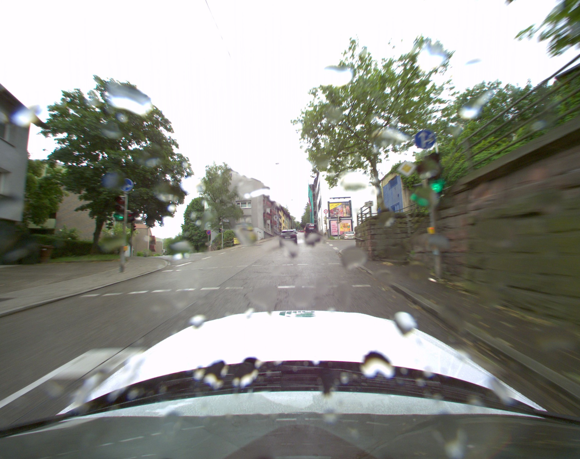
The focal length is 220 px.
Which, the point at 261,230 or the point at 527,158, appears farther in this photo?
the point at 261,230

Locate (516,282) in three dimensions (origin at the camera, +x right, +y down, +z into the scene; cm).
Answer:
(360, 86, 351)

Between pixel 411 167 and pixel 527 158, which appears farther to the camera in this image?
pixel 411 167

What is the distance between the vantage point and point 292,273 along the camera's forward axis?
7.71 m

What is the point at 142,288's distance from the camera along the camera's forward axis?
6702mm

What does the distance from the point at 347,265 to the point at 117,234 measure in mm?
38407

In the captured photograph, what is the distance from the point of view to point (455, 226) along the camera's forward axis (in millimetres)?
5526

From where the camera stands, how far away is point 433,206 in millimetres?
6557

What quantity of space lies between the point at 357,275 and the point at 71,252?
799 inches

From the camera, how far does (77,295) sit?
252 inches

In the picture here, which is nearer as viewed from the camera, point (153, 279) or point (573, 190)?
point (573, 190)

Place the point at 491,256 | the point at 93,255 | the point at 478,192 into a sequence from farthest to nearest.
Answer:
the point at 93,255 → the point at 478,192 → the point at 491,256

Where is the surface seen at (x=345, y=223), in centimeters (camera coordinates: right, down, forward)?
(895, -86, 3787)

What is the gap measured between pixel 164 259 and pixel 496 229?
18.2 meters

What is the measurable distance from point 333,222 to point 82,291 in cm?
3423

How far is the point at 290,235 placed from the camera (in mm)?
20406

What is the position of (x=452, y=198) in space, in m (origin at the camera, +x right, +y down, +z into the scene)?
(4.05, -0.74, 5.55)

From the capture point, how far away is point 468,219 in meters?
4.76

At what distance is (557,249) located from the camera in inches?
121

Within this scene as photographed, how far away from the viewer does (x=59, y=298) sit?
19.4 feet

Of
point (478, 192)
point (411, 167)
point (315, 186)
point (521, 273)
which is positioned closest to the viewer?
point (521, 273)

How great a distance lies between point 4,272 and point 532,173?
55.9 feet

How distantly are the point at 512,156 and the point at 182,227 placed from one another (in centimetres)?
6799
